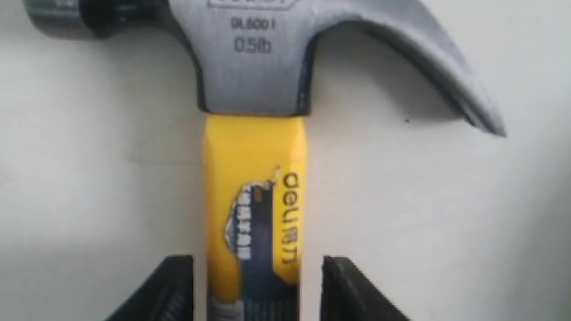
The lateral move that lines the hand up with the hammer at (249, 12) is 0.003 meters to the left.
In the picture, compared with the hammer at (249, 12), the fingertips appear lower.
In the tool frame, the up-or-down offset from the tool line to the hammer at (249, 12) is 0.066 meters up.
